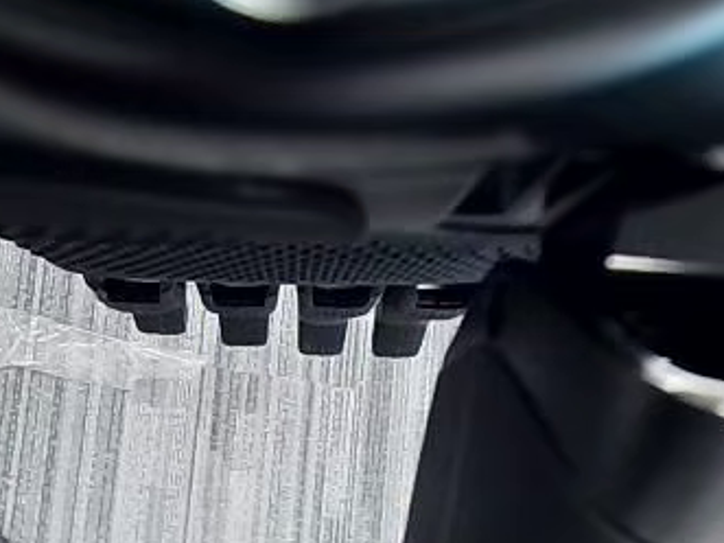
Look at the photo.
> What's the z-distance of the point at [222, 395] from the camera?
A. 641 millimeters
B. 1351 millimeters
A. 641 millimeters
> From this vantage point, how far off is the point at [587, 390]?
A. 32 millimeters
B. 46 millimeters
B. 46 millimeters
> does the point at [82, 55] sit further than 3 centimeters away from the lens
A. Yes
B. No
A. Yes
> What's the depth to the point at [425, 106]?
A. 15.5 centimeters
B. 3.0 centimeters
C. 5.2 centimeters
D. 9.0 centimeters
C. 5.2 centimeters
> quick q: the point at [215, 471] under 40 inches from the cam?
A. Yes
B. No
A. Yes
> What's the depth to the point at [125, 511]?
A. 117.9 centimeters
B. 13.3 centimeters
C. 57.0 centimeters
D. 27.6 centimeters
C. 57.0 centimeters
